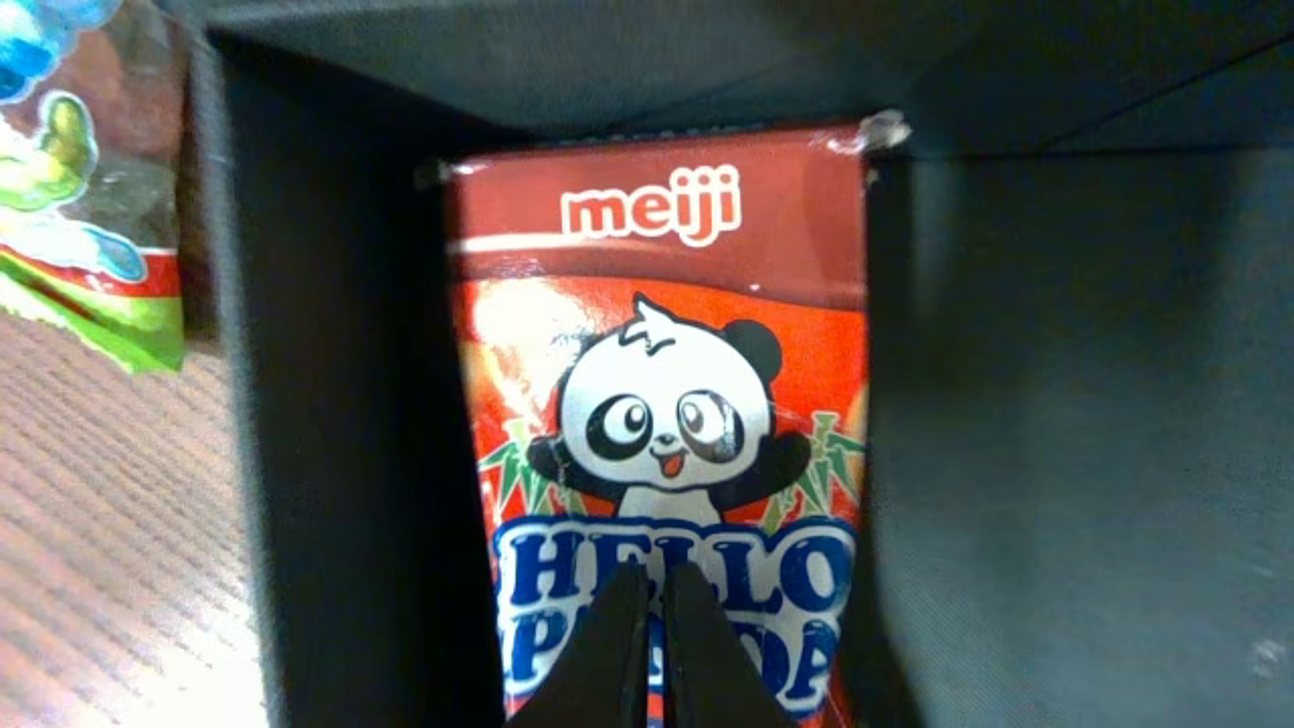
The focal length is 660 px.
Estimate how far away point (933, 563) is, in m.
0.14
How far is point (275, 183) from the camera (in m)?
0.07
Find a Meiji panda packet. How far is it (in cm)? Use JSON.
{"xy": [662, 292], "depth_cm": 8.6}
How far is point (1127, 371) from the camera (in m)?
0.14
